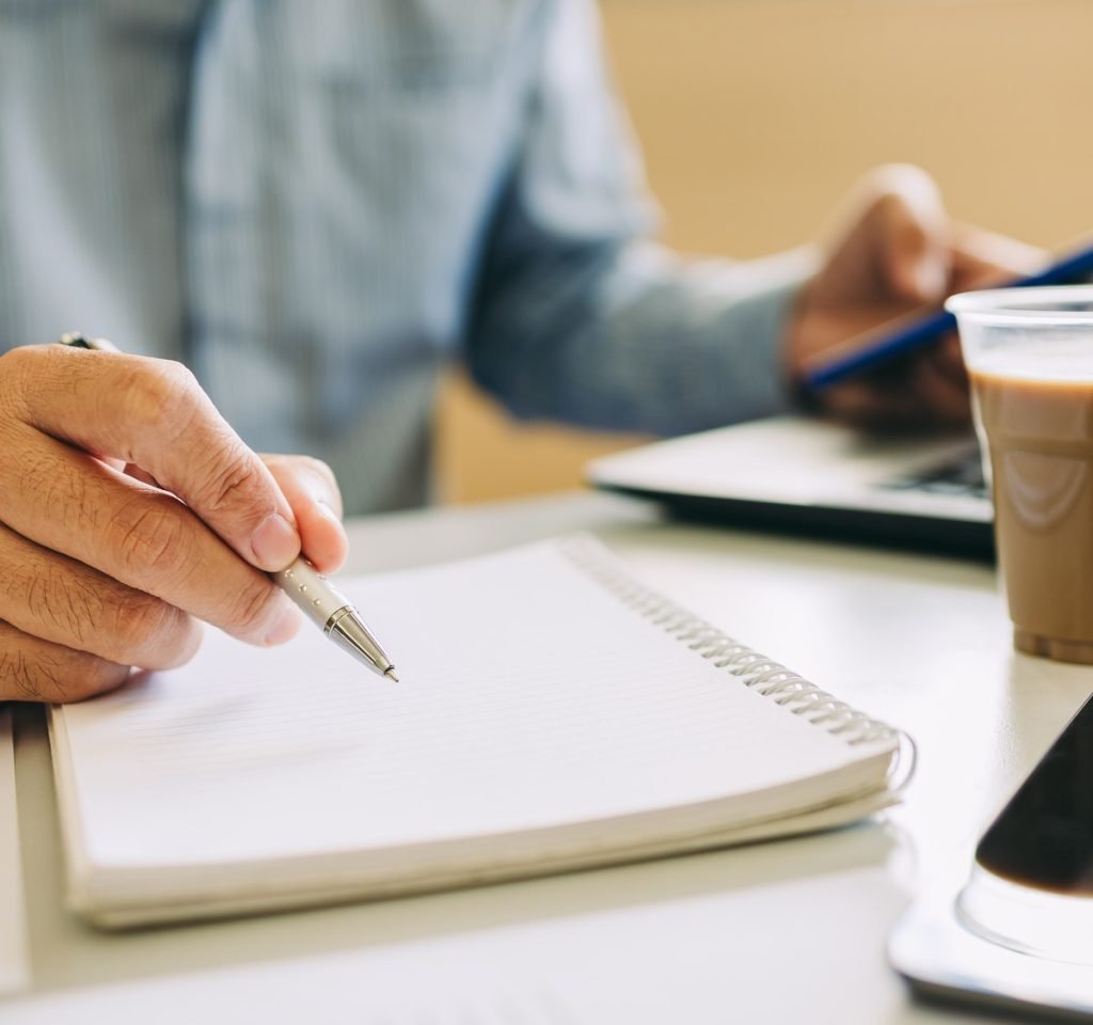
the ballpoint pen at [309, 588] z-depth: 44.1cm
the surface at [653, 375]/the surface at [1070, 420] closer to camera: the surface at [1070, 420]
sensor-to-laptop distance: 61.9cm
